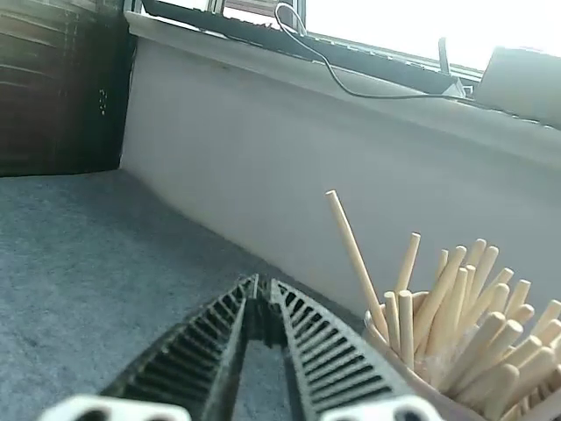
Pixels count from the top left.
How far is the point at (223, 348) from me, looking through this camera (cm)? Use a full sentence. The point at (223, 348) sits 9.5 cm from the camera.
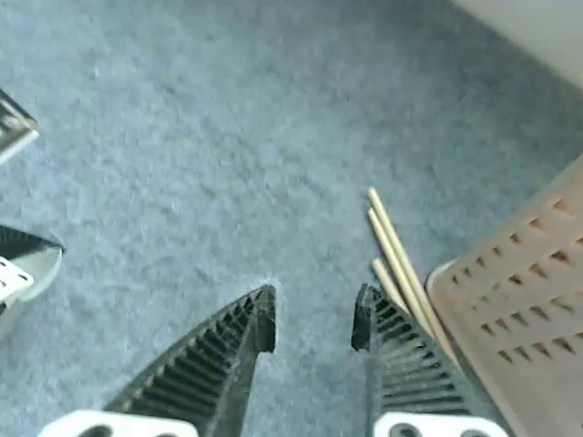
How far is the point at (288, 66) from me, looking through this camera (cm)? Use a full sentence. The point at (288, 66) sits 34.6 cm from the camera.
